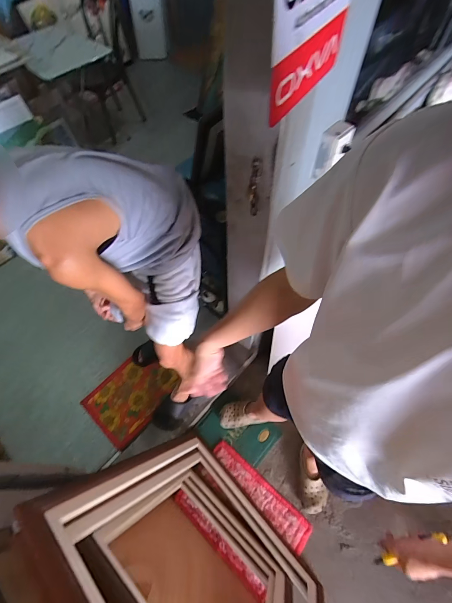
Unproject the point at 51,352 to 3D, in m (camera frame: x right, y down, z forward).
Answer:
(-0.951, 0.281, 1.568)

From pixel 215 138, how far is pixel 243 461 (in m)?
1.275

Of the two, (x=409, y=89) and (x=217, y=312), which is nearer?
(x=409, y=89)

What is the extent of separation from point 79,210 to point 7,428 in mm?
1350

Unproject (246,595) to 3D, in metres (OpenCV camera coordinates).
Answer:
(0.067, 1.026, 1.006)

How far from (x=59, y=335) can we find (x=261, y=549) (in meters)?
1.374

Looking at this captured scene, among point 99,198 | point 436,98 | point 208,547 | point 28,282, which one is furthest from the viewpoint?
point 28,282

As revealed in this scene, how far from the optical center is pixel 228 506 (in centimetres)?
117.6

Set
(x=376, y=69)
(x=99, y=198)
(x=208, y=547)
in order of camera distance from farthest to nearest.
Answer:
(x=376, y=69)
(x=208, y=547)
(x=99, y=198)

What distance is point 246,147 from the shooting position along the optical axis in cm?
61.0

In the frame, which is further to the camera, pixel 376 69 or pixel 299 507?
pixel 376 69

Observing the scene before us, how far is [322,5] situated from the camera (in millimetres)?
427

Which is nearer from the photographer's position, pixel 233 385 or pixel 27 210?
pixel 27 210

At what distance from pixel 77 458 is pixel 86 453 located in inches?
1.73

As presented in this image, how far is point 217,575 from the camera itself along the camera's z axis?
0.999 meters

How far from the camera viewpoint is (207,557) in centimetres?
104.2

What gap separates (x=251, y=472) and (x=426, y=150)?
1336mm

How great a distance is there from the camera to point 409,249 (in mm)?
232

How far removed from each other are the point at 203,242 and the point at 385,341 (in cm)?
91.4

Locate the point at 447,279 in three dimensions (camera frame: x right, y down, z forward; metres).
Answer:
(0.153, -0.014, 0.215)

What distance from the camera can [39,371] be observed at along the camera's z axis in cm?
152.2

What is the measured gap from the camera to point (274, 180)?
2.152 feet

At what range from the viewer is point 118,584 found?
0.571m
